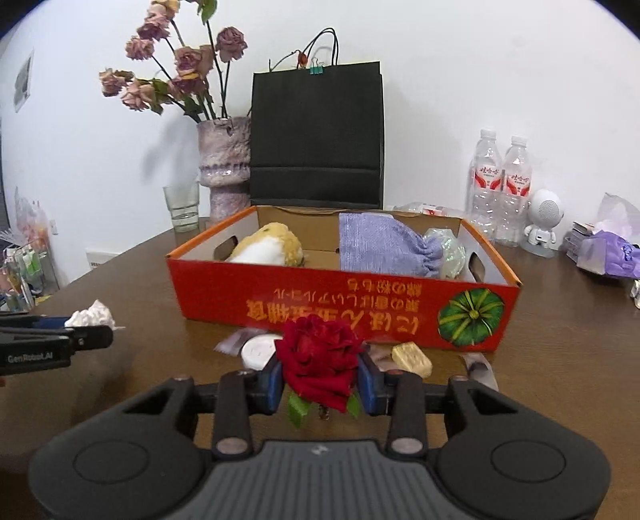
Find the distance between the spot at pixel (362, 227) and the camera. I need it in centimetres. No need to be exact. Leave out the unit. 29
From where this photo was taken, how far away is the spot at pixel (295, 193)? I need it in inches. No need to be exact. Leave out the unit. 21
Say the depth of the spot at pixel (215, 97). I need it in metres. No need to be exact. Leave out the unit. 0.57
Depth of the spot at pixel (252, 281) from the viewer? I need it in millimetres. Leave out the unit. 260
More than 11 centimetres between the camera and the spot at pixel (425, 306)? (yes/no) Yes
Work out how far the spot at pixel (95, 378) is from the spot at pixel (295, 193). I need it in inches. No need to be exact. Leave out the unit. 18
